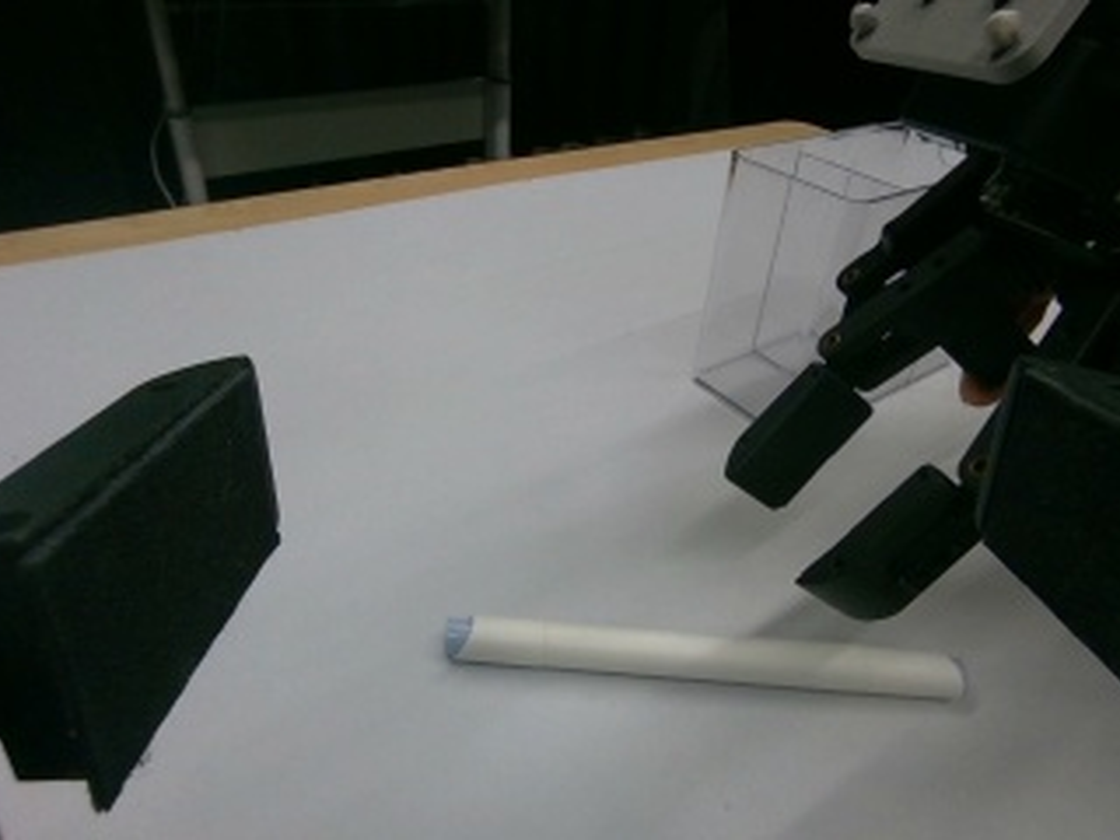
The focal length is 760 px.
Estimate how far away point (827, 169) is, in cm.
30.3
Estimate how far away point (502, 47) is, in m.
1.882
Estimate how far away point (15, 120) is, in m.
1.496
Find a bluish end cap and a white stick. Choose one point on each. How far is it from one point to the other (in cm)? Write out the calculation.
Bluish end cap: at (456, 624), depth ~ 21.9 cm
White stick: at (782, 663), depth ~ 21.6 cm
Gap across the image ~ 9.4 cm
Depth gap = 21.9 - 21.6 = 0.3 cm
Total distance = sqrt(gap across the image**2 + depth gap**2) = sqrt(9.4**2 + 0.3**2) = 9.4 cm
